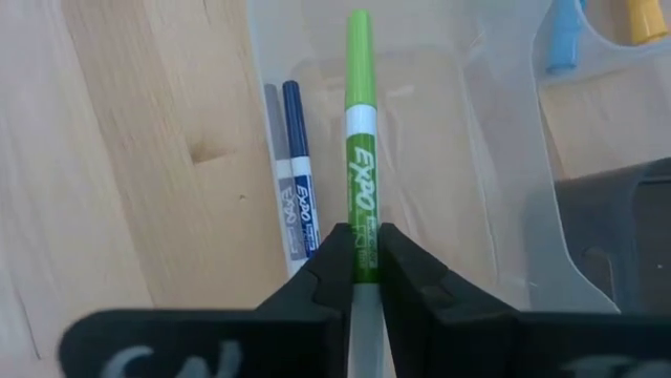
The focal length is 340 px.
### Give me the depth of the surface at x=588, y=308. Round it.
17 cm

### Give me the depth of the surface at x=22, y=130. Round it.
21 cm

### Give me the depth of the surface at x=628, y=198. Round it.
16 cm

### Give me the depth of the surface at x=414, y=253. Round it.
8 cm

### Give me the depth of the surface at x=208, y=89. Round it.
22 cm

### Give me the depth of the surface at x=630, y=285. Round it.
16 cm

